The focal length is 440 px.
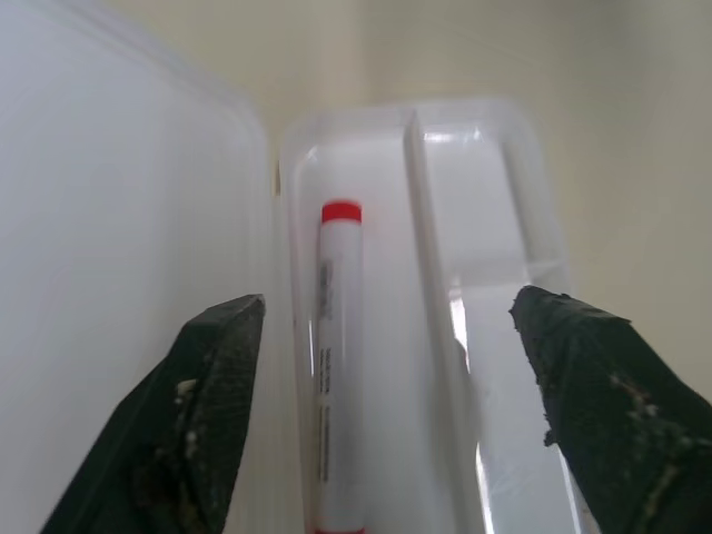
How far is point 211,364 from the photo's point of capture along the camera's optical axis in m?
0.07

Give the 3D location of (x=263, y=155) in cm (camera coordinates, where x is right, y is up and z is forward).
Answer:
(-3.5, 4.3, 16.7)

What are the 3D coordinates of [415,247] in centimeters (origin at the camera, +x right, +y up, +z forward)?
(2.1, 0.8, 15.8)

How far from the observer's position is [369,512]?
0.437ft

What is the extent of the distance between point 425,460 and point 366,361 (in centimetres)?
3.6

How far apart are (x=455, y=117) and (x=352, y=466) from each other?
0.449 ft

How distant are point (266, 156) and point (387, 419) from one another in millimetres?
105

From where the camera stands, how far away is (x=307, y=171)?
0.542 feet

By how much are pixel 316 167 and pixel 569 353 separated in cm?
11.6

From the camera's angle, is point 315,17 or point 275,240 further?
point 315,17

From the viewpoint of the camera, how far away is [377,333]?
0.488ft

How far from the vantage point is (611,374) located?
0.07 m

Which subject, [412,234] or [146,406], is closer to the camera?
[146,406]

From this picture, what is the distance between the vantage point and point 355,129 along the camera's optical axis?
0.17 m

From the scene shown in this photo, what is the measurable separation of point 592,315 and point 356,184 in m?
0.10

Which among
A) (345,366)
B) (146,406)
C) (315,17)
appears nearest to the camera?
(146,406)

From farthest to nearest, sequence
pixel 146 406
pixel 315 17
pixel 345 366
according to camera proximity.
pixel 315 17 → pixel 345 366 → pixel 146 406

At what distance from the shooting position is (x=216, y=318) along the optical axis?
8.2cm

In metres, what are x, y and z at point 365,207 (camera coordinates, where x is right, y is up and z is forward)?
(0.003, 0.023, 0.161)

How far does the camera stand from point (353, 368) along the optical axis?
0.471ft

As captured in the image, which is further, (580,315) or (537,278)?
(537,278)

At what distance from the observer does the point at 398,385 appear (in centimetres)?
14.4

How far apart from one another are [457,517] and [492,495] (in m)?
0.01
